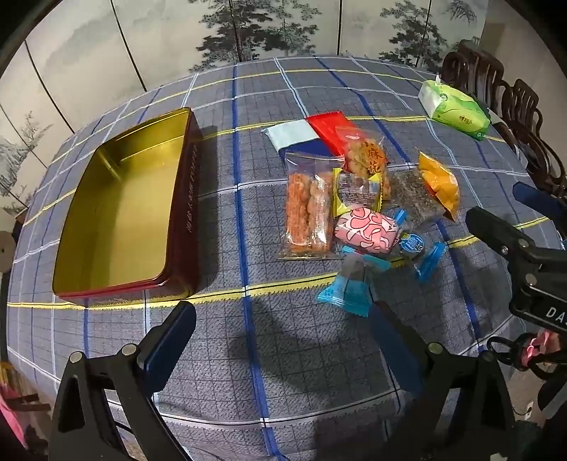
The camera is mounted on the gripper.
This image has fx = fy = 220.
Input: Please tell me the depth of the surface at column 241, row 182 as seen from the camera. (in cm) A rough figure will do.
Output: Approximately 22 centimetres
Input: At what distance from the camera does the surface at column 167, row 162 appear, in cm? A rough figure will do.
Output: Approximately 25 centimetres
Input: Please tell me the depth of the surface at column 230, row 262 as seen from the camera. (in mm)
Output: Approximately 187 millimetres
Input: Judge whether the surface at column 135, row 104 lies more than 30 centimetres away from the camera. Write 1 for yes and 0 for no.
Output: 1
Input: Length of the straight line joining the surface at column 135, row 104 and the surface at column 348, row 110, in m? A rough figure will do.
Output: Approximately 0.51 metres
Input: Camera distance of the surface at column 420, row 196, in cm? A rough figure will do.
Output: Approximately 18 centimetres
